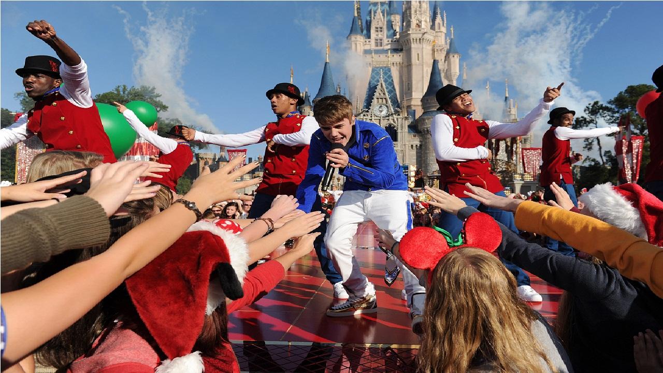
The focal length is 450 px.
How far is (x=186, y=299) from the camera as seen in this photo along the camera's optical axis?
1346 millimetres

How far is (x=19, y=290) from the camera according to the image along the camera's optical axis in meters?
0.92

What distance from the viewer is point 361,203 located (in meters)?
3.78

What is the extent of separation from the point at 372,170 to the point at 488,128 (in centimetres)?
141

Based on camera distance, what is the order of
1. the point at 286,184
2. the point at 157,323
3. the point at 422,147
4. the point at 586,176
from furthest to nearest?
the point at 422,147
the point at 586,176
the point at 286,184
the point at 157,323

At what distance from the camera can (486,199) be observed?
229 centimetres

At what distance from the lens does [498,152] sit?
5.45 meters

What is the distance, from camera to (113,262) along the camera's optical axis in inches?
44.0

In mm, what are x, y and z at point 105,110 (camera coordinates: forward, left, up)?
(7023, 3526, 1194)

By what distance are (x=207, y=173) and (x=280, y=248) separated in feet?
22.9

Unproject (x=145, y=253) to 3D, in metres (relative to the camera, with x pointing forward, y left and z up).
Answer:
(1.23, 0.51, -0.18)

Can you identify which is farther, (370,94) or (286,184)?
(370,94)

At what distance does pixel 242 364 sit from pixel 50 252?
6.74 feet

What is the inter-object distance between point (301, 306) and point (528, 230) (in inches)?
102

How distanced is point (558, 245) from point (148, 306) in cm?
593

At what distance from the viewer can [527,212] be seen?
1.97 metres

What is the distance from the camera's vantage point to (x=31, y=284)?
1519mm

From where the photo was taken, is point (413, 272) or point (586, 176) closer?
point (413, 272)

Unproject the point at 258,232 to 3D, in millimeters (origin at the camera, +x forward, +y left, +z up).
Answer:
(2250, 367, -232)

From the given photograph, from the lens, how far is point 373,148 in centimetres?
369

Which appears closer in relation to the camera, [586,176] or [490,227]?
[490,227]

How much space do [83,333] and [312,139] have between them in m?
2.65

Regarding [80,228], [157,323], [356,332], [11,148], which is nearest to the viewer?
[80,228]
